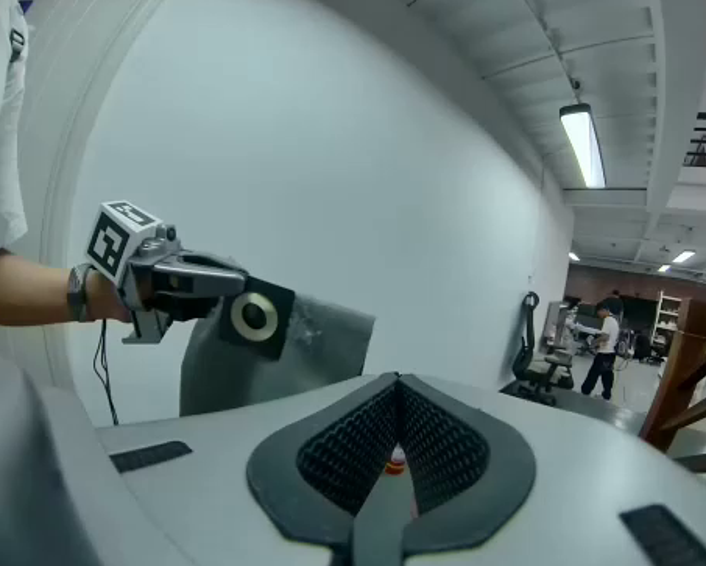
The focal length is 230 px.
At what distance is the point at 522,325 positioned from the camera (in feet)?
6.780

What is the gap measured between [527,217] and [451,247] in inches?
46.16

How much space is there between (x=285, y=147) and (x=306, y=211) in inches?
9.20

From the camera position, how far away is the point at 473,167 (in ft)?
3.973

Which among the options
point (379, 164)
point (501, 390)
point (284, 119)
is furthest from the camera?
point (501, 390)

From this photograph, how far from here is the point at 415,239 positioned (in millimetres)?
1104

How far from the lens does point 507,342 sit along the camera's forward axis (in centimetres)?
191.6

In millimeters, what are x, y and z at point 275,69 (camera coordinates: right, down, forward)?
(-309, -722, 635)

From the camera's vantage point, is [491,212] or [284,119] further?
[491,212]

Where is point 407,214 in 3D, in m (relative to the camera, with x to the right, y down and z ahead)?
(0.250, -0.320, 1.049)

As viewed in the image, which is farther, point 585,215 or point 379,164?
point 585,215

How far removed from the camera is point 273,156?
72.7cm

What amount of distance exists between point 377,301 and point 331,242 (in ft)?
1.160

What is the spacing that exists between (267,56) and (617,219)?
482.9 cm

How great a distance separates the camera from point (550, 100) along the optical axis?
3.380ft

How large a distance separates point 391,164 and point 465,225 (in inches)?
24.71

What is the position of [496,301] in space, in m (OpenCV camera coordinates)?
(1.116, 0.171, 1.645)

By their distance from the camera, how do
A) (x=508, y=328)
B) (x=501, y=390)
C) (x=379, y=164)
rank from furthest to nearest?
1. (x=501, y=390)
2. (x=508, y=328)
3. (x=379, y=164)

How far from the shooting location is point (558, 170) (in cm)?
185.1

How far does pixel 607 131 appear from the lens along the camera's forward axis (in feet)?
3.238

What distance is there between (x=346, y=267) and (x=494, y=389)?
2091 millimetres

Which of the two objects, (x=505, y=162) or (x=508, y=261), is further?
(x=508, y=261)

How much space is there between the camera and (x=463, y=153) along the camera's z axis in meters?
1.151
